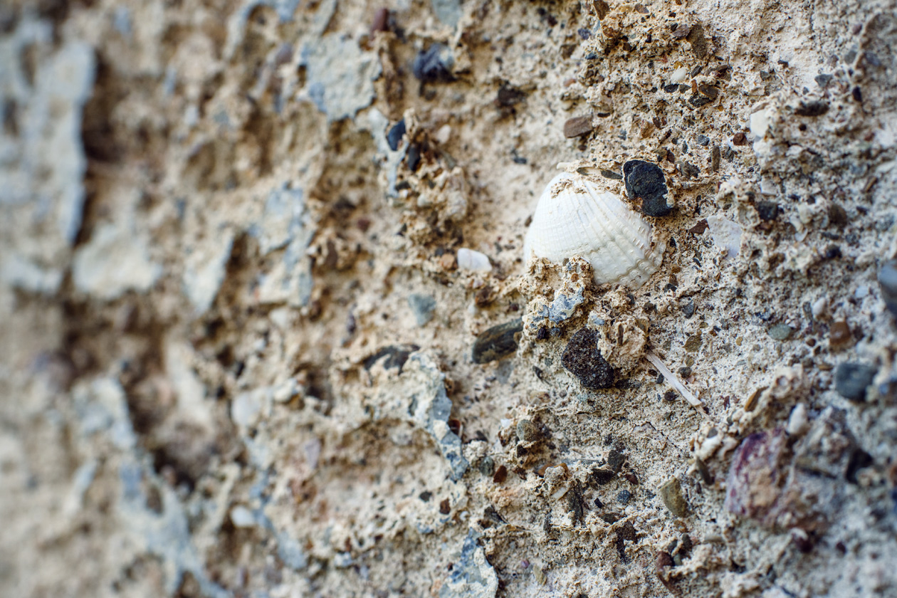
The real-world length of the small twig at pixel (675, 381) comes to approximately 1.4 centimeters.
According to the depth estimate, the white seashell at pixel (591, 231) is 11.1 centimeters from the camera.
